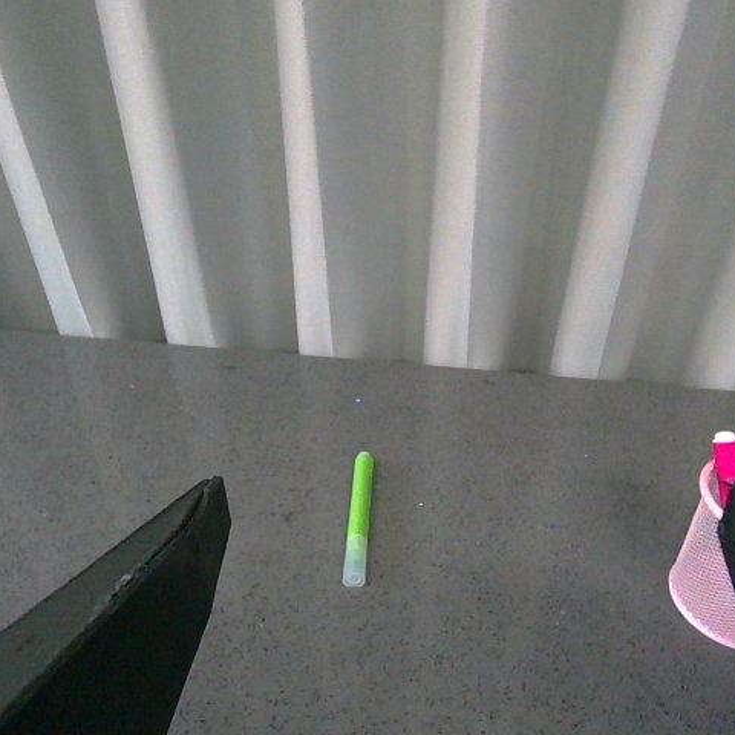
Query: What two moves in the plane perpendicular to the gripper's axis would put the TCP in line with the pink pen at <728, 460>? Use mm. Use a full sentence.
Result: In the gripper's own frame, pointing the fingers straight at the pink pen at <728, 460> calls for a shift of 176 millimetres right and 151 millimetres down.
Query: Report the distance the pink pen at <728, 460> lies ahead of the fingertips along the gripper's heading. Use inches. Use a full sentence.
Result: The approach depth from the fingertips to the pink pen at <728, 460> is about 8.1 inches.
